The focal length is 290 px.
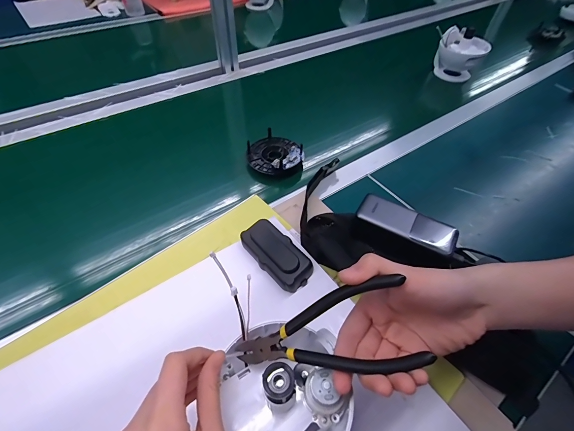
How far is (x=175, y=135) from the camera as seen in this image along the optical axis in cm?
91.9

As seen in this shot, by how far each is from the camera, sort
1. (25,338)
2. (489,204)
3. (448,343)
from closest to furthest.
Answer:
(448,343), (25,338), (489,204)

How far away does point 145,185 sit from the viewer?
92.8 centimetres

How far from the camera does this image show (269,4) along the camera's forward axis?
3.614 feet

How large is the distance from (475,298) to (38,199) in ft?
3.184

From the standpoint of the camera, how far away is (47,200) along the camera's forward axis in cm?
78.3

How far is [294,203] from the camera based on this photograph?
46.4cm

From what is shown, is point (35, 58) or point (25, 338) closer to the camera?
point (25, 338)

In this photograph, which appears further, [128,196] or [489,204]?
[128,196]

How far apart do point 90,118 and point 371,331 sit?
2.223ft

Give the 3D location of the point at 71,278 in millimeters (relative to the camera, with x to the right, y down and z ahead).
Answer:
(-284, 83, 387)

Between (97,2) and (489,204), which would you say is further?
(97,2)

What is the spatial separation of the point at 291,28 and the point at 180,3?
0.496 meters

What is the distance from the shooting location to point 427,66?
0.802m

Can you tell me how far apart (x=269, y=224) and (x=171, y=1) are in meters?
1.112

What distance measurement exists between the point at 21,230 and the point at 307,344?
839 millimetres

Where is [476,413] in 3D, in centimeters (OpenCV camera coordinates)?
(19.6, 20.4, 30.3)

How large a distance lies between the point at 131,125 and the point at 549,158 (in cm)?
103.4

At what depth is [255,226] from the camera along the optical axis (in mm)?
405

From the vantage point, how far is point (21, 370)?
0.310m

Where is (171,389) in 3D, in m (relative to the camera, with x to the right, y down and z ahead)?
(-0.073, 0.109, 0.184)

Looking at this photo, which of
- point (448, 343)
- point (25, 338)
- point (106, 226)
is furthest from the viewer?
point (106, 226)

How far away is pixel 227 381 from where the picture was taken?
0.254 metres
